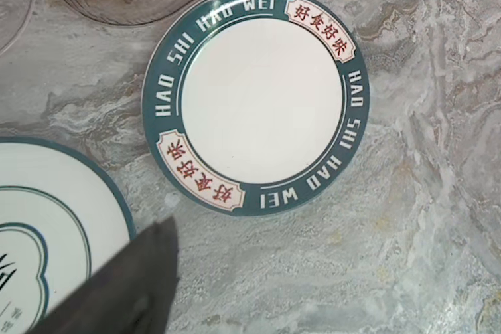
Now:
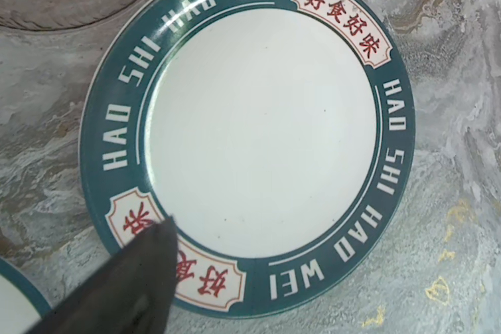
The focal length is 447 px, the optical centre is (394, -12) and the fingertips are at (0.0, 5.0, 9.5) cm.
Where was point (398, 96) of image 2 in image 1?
[358, 82]
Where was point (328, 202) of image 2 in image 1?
[304, 152]
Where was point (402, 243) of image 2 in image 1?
[357, 187]
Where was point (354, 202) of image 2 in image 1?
[322, 153]
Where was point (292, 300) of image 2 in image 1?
[276, 210]
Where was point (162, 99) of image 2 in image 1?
[194, 74]
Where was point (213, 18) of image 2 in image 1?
[230, 23]
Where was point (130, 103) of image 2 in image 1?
[173, 75]
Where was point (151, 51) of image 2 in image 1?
[188, 42]
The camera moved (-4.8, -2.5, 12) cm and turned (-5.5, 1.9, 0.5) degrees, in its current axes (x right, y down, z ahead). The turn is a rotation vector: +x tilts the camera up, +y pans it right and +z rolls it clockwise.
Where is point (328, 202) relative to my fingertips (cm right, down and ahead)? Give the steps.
Same point in image 1: (304, 152)
Lens distortion: small
Without the rotation = (304, 152) rotated by (5.5, -1.9, -0.5) degrees = (293, 107)
Shift in y = 107 − 202 = -95 px
Pixels from centre = 107 − (-12) = 119 px
Depth = (focal length × move down − pixels from centre × move ahead) ÷ shift = (447 × (-2.5) − 119 × 12) ÷ (-95) = (-1117.5 − 1428) ÷ (-95) = -2545.5 ÷ (-95) = 26.8 cm
Right of the camera ≈ -4.0 cm
Down from the camera ≈ 12.0 cm
Offset = (right, down, depth) − fingertips = (-4.0, 12.0, 26.8) − (0.0, 5.0, 9.5) = (-4.0, 7.0, 17.3) cm
Between the fingers? no
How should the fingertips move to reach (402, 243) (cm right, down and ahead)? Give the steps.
Same point in image 1: (357, 187)
Lens distortion: small
Without the rotation = (357, 187) rotated by (5.5, -1.9, -0.5) degrees = (345, 138)
Shift in y = 138 − 243 = -105 px
Pixels from centre = 138 − (-12) = 150 px
Depth = (focal length × move down − pixels from centre × move ahead) ÷ shift = (447 × (-2.5) − 150 × 12) ÷ (-105) = (-1117.5 − 1800) ÷ (-105) = -2917.5 ÷ (-105) = 27.8 cm
Right of the camera ≈ 0.5 cm
Down from the camera ≈ 14.8 cm
Offset = (right, down, depth) − fingertips = (0.5, 14.8, 27.8) − (0.0, 5.0, 9.5) = (0.5, 9.8, 18.3) cm
Between the fingers? no
